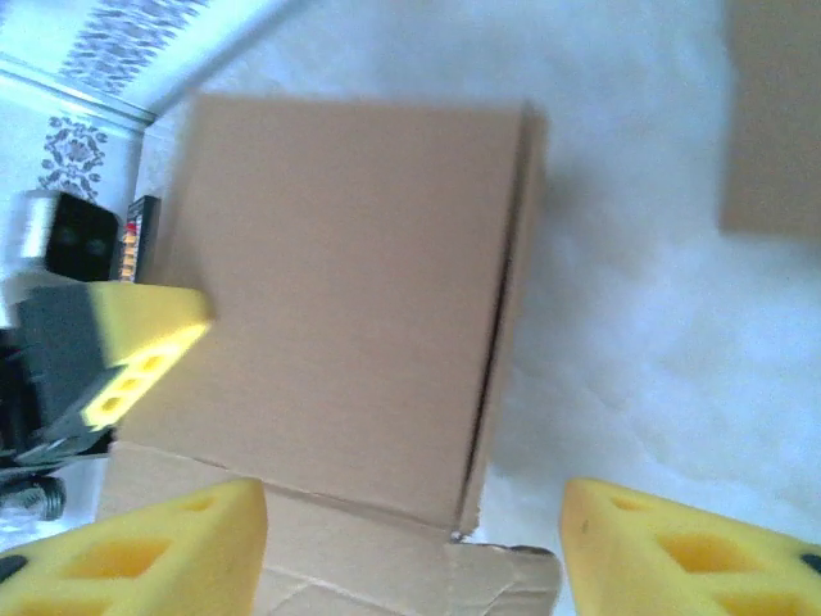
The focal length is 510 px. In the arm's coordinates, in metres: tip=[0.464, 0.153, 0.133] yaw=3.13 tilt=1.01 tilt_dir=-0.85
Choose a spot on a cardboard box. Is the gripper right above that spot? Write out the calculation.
Cardboard box: at (352, 236)
Spot straight below the gripper: (663, 468)
Gap right in the picture ~ -0.075 m
Gap up in the picture ~ 0.086 m
Picture right, in the arm's axes = (cos(yaw), sin(yaw)) = (cos(3.13), sin(3.13)) = (-1.000, 0.012)
Picture up, in the arm's axes = (-sin(yaw), cos(yaw)) = (-0.012, -1.000)
Move = gap right * picture right + gap up * picture up = -0.075 * (-1.000, 0.012) + 0.086 * (-0.012, -1.000) = (0.074, -0.087) m
New position = tip + move = (0.464, 0.153) + (0.074, -0.087) = (0.538, 0.066) m
Length of the move = sqrt(0.074**2 + (-0.087)**2) = 0.114 m
Lined up (within 0.02 m)? 0.114 >= 0.02, so no
